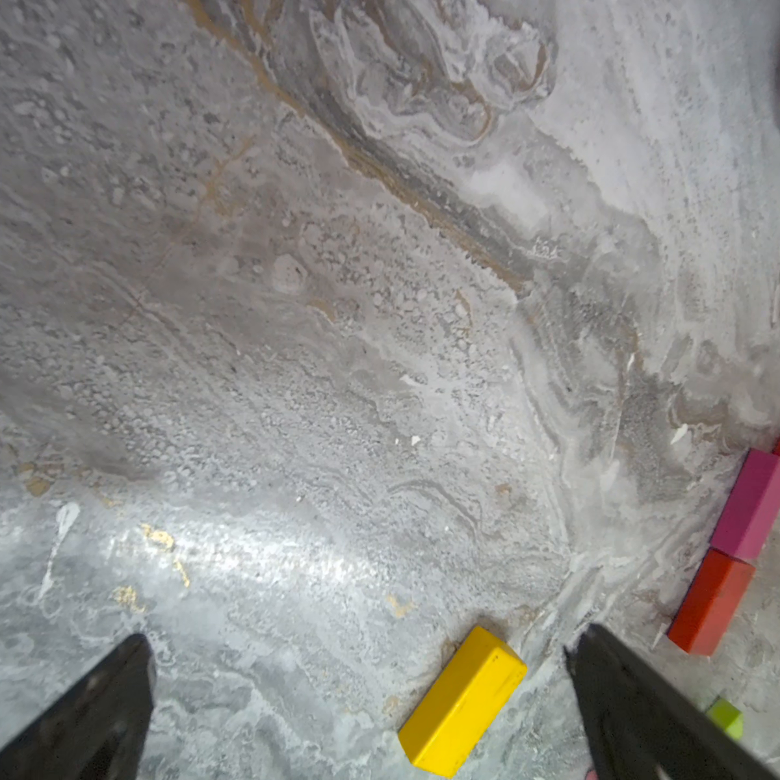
Relative to the end effector, the red block at (716, 591) falls on the right.
Measured along the approach axis, the fingertips are short of the pink block at (768, 472) by 14 centimetres.
Measured from the fingertips, the yellow block at (478, 680) is 12 centimetres away.
